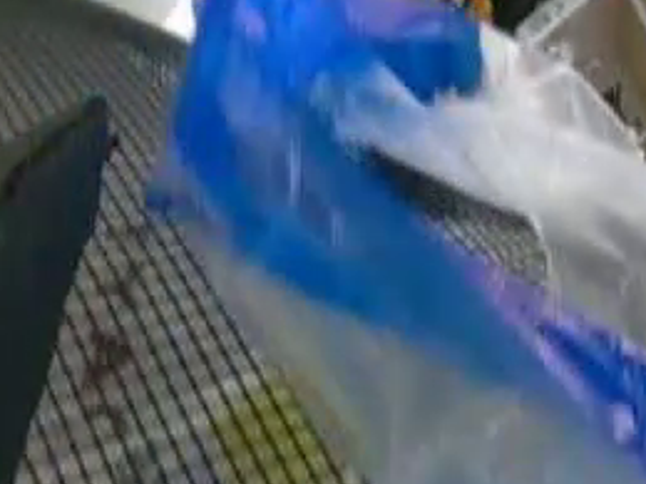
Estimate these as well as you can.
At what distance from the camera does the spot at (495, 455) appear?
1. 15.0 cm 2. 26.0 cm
1. 15.0 cm
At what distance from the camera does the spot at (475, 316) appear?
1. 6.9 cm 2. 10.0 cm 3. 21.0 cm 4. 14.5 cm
4. 14.5 cm
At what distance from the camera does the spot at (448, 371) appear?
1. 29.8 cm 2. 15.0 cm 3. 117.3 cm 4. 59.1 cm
2. 15.0 cm
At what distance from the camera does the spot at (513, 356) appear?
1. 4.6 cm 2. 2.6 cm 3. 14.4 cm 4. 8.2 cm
3. 14.4 cm
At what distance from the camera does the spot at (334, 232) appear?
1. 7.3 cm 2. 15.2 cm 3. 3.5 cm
2. 15.2 cm
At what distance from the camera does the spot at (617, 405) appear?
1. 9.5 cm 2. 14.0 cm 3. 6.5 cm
2. 14.0 cm
